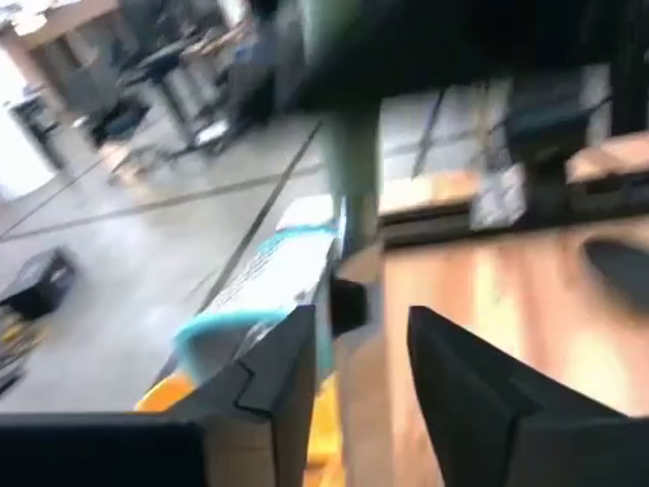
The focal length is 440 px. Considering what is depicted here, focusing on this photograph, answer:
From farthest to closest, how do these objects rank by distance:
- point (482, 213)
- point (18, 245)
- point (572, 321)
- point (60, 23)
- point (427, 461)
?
point (60, 23) → point (18, 245) → point (482, 213) → point (572, 321) → point (427, 461)

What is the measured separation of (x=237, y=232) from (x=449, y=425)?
9.127 ft

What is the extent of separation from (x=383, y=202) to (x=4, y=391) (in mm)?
2526

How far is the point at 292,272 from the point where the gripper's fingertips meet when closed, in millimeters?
332

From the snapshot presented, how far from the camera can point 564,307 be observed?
0.412 meters

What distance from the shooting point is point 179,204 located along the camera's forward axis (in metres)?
3.554

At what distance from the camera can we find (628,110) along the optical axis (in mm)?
673

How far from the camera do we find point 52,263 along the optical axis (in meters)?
2.969

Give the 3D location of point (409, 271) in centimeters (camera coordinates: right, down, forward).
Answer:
(10.3, 3.4, 53.6)

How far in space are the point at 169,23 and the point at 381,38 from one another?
425.2 centimetres

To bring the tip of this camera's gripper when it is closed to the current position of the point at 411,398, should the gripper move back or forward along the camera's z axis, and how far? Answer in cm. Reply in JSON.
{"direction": "forward", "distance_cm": 28.4}

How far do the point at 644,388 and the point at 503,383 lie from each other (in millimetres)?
349

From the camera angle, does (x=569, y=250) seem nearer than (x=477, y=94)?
No

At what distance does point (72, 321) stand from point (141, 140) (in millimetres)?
3058

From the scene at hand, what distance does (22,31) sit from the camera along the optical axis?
4606 mm

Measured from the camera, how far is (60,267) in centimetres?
302.3

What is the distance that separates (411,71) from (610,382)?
14.15 inches

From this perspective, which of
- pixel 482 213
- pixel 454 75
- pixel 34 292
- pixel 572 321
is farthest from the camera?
pixel 34 292

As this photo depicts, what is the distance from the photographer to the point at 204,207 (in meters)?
3.317

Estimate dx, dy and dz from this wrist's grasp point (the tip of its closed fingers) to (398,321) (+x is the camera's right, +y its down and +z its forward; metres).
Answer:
(0.070, 0.064, 0.366)

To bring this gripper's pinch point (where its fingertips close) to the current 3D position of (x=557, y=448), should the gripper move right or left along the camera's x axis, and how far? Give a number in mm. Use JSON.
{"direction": "right", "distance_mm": 17}

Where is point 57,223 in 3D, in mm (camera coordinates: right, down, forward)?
(-2614, -191, 4250)

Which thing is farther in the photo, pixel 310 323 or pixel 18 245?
pixel 18 245

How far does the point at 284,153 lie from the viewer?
11.829 ft

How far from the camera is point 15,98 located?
4867 mm

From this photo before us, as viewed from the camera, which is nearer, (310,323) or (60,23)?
(310,323)

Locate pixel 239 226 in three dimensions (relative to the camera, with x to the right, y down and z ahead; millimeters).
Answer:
(-550, -109, 2854)
